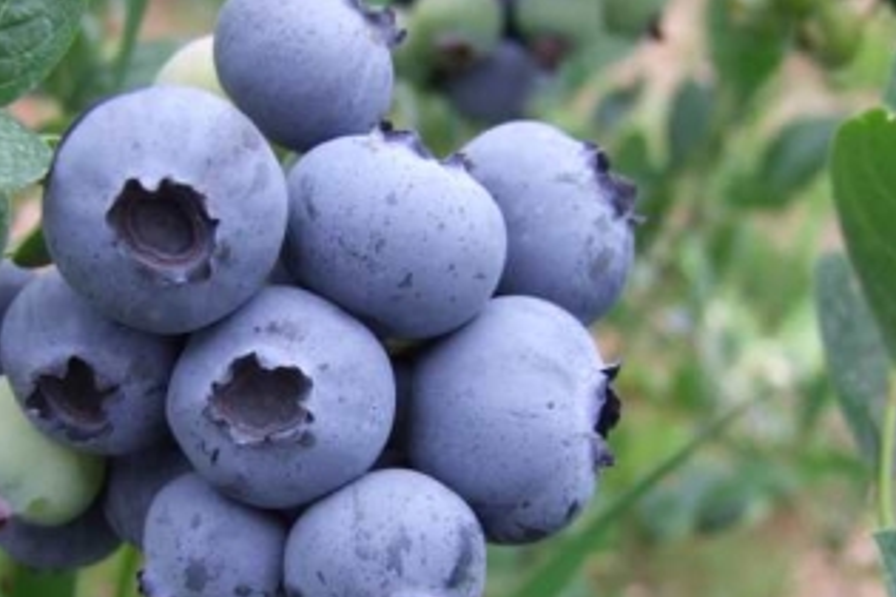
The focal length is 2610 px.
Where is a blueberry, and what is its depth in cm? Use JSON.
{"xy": [166, 208], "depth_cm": 18.8}
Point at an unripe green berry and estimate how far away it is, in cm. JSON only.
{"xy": [18, 464], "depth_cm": 20.6}
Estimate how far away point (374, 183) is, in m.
0.191
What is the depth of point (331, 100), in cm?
19.9
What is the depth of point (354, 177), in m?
0.192
